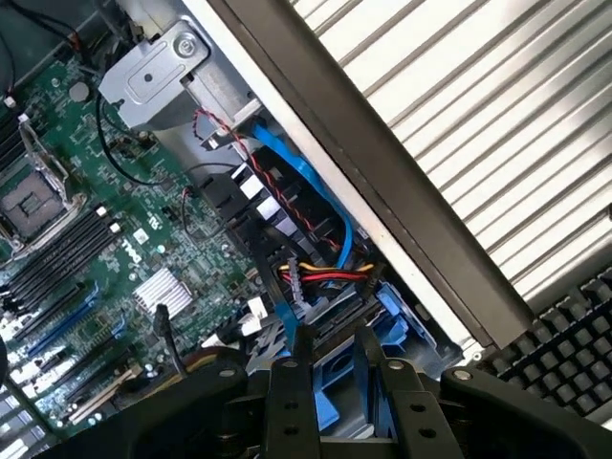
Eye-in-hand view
Q: Which is further into the scene, pixel <245, 394> or pixel <433, 221>?
A: Pixel <433, 221>.
Q: Of pixel <186, 56> and pixel <446, 395>, which one is farther from the camera?
A: Pixel <186, 56>.
Q: How far from the camera would you say pixel <331, 82> is?
A: Roughly 21.2 cm.
Q: Between pixel <105, 291> and pixel <214, 174>, what's closest to the camera?
A: Pixel <214, 174>.
